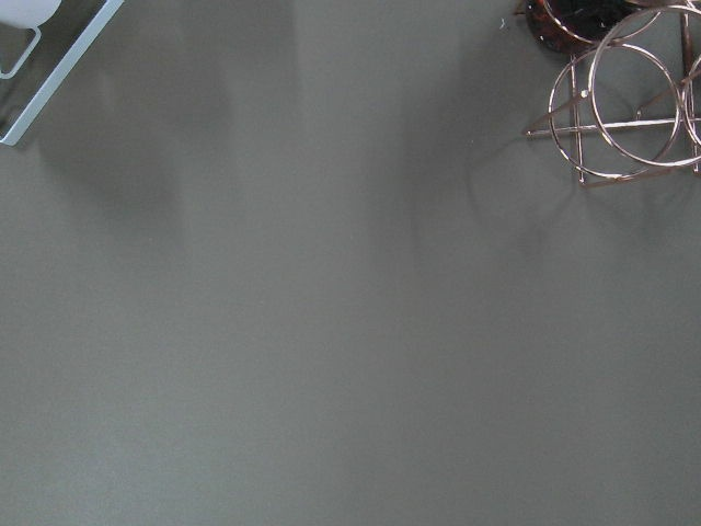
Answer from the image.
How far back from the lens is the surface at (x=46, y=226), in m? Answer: That's 0.400 m.
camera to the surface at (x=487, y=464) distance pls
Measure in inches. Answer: Somewhere near 16.1 in.
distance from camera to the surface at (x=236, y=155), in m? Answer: It's about 0.395 m away.
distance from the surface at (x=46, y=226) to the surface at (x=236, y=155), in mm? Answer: Best guess: 160 mm.
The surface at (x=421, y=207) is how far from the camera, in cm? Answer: It's roughly 39.6 cm from the lens.
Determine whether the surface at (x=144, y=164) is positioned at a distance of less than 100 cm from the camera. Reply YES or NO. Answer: YES
